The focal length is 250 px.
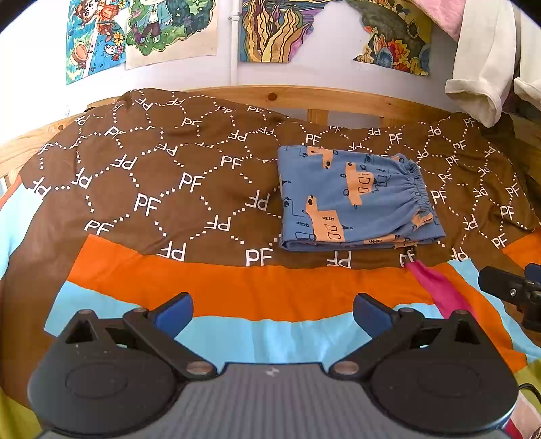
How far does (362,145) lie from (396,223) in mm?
283

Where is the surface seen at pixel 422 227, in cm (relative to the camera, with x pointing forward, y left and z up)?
(30.3, -20.5, 0.9)

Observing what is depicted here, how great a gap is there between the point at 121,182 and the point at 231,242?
167mm

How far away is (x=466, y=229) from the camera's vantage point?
0.313m

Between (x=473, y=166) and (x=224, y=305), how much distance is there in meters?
0.506

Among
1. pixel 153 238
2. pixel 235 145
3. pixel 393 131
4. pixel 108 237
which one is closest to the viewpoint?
pixel 108 237

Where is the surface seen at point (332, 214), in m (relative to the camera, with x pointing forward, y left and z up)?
(0.307, -0.073, 0.024)

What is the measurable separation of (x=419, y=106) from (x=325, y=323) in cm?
59.5

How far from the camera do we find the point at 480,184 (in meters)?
0.336

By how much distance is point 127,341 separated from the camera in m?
0.080

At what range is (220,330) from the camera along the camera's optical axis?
0.209 meters

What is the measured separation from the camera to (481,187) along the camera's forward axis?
0.326 m

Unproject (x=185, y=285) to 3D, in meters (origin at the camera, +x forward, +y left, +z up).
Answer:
(0.244, 0.091, -0.053)

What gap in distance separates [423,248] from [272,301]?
225 mm

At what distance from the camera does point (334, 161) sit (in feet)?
1.184

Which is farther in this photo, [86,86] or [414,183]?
[86,86]

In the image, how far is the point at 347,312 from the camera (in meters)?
0.237

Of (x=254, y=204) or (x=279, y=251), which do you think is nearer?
(x=279, y=251)

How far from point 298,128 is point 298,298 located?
37.7cm

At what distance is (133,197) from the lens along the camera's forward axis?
27.9 cm

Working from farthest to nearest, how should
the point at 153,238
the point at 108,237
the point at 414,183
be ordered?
the point at 414,183
the point at 153,238
the point at 108,237

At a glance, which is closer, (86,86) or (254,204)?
(254,204)

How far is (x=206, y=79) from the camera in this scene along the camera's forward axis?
1.739 ft
